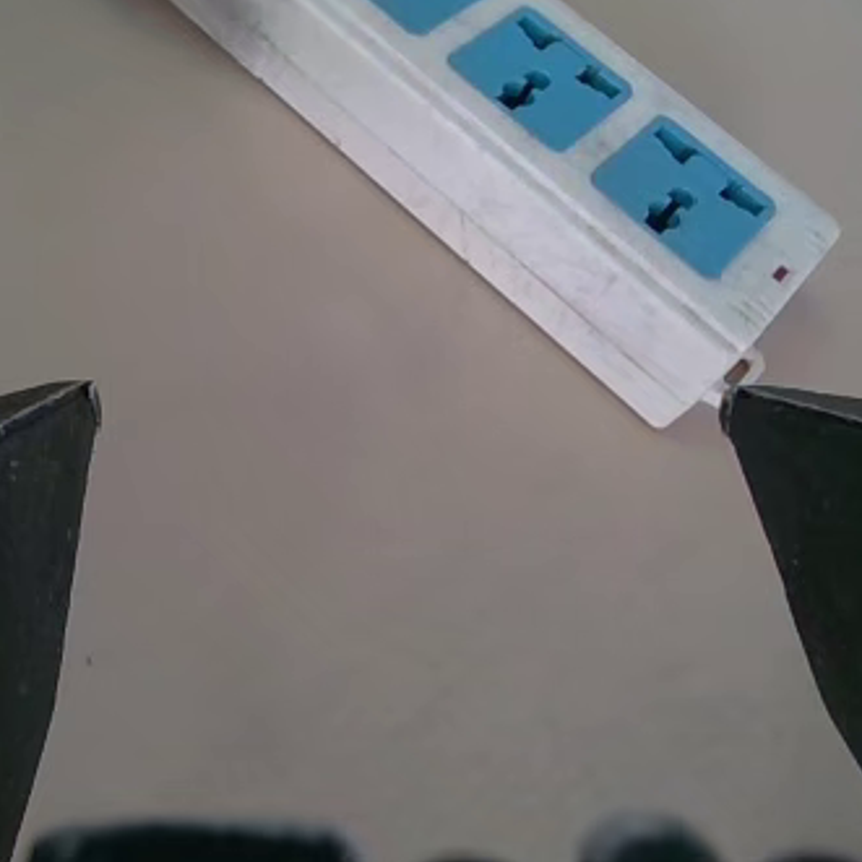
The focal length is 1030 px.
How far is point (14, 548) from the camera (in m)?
0.079
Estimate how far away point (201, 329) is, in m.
0.214
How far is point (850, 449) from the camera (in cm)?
8.2
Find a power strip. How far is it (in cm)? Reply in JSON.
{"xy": [649, 243], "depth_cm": 21.2}
